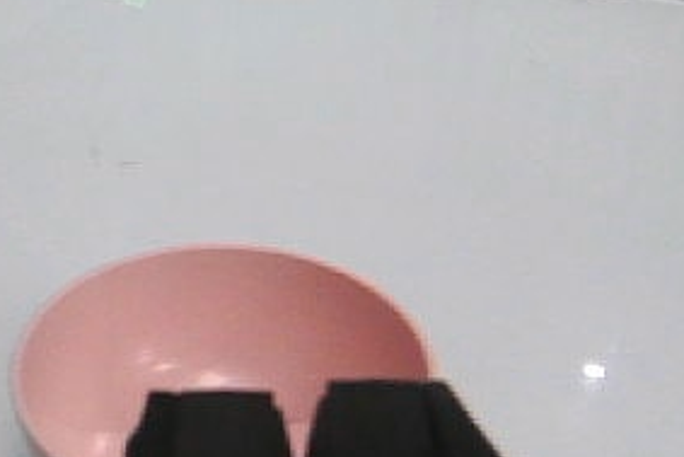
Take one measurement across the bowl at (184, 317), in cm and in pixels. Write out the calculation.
Actual span ≈ 13.6 cm
Edge pixels: (21, 416), (400, 310)
Span in the image = √((400 - 21)² + (416 - 310)²) = 394 px
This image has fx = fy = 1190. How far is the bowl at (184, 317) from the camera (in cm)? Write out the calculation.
Depth = focal length × actual span / span in the image = 1190 × 13.6 / 394 = 41.1 cm
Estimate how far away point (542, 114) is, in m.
0.69
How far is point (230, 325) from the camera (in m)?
0.44
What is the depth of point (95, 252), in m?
0.54
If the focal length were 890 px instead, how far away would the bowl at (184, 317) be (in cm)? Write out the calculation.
Depth = focal length × actual span / span in the image = 890 × 13.6 / 394 = 30.7 cm
